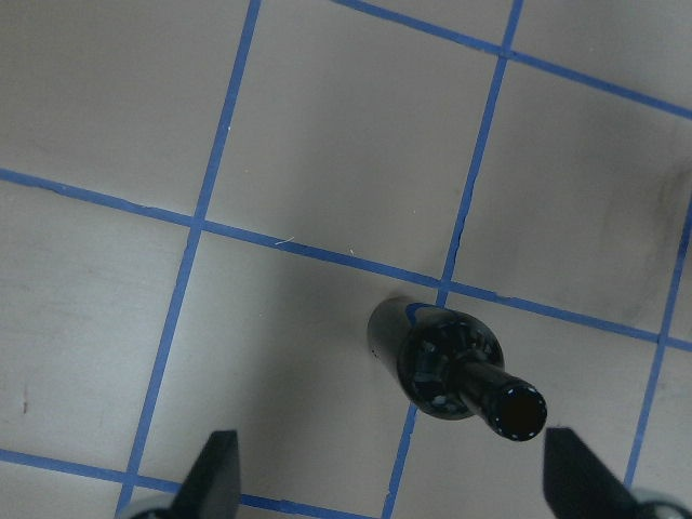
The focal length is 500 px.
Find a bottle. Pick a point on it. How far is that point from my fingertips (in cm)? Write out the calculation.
Where the fingertips would meet: pixel (387, 440), depth ~ 16.0 cm
Bottle: pixel (446, 359), depth ~ 31.4 cm
Ahead = object depth - fingertip depth = 31.4 - 16.0 = 15.4 cm
Right of the fingertips ~ 4.8 cm
Down from the fingertips ~ 0.5 cm
Total distance = sqrt(ahead**2 + right**2 + down**2) = sqrt(15.4**2 + 4.8**2 + 0.5**2) = 16.1 cm
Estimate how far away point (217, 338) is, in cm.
46.2
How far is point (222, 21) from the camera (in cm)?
45.9
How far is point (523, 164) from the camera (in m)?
0.500
